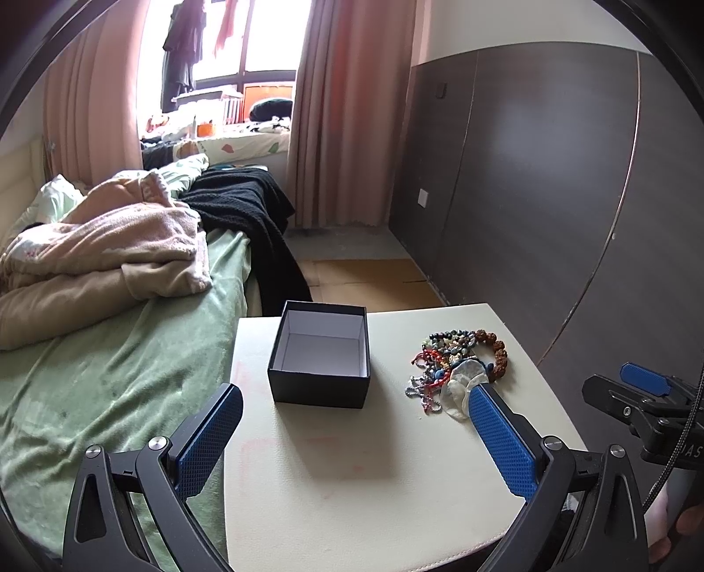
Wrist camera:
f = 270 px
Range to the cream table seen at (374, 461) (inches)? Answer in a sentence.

Along the camera's viewing axis, the cream table seen at (374, 461) is 9.4 inches out.

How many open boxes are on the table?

One

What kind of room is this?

It is a bedroom with a bed beside a window.

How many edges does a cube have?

Twelve

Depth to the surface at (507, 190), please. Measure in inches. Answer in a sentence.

From where the picture was taken, the surface at (507, 190) is about 29.5 inches away.

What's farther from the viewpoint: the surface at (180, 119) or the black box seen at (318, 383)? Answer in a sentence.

Seen from the camera, of the surface at (180, 119) and the black box seen at (318, 383) the further one is the surface at (180, 119).

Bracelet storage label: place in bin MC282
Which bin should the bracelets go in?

MC282

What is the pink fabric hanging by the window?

Curtains

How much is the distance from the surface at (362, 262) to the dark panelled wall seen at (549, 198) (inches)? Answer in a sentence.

The surface at (362, 262) and the dark panelled wall seen at (549, 198) sit about 39.2 inches from each other.

